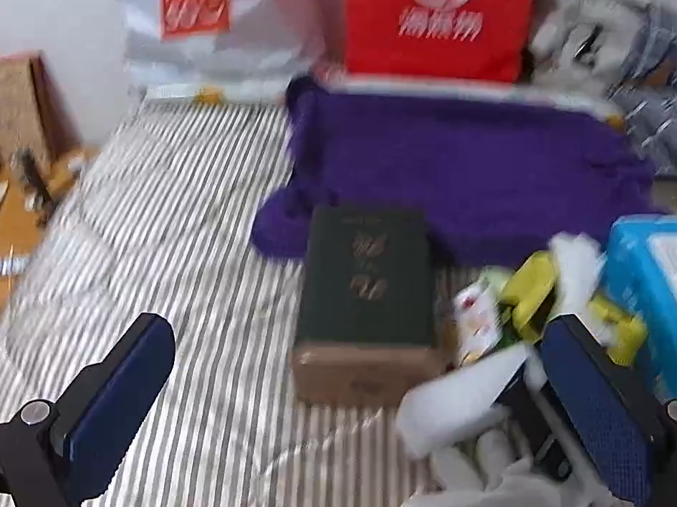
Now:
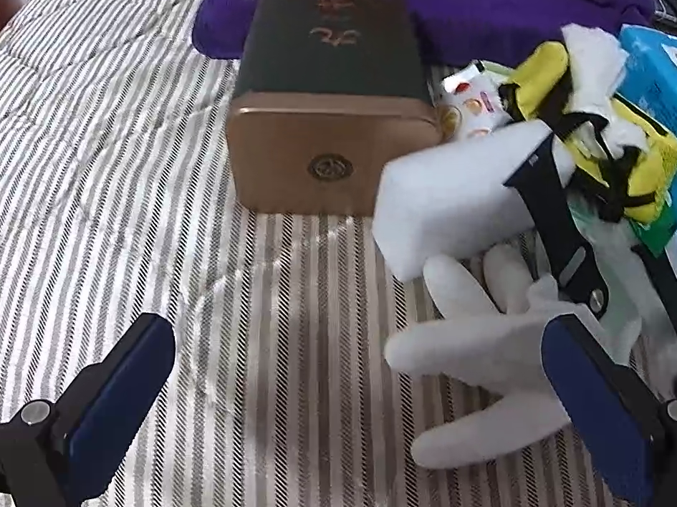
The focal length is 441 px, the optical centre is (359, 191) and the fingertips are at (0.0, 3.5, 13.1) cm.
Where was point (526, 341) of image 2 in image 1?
out of view
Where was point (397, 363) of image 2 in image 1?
out of view
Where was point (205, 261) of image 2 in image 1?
[272, 440]
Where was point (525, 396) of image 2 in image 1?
out of view
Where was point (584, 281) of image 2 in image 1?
[553, 457]
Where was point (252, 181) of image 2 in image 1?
[308, 389]
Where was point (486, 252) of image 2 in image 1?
[480, 437]
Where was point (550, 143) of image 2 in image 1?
[526, 367]
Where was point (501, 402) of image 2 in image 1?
out of view
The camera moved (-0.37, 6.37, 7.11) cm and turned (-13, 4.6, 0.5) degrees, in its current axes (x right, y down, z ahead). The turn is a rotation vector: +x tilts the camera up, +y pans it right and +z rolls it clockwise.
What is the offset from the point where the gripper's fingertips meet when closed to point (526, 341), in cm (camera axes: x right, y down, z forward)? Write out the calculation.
In image 1: out of view, so can't triangulate
Estimated depth ≈ 13.5 cm
Right of the camera ≈ 5.6 cm
Down from the camera ≈ 5.0 cm
From the fingertips = (right, down, depth) - fingertips = (5.6, 5.0, 13.5) - (0.0, 3.5, 13.1) = (5.6, 1.5, 0.4) cm
Between the fingers? no
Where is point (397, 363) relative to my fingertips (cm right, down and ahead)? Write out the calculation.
In image 1: out of view, so can't triangulate
Estimated depth ≈ 13.3 cm
Right of the camera ≈ 1.2 cm
Down from the camera ≈ 5.5 cm
From the fingertips = (right, down, depth) - fingertips = (1.2, 5.5, 13.3) - (0.0, 3.5, 13.1) = (1.2, 2.0, 0.2) cm
Between the fingers? no
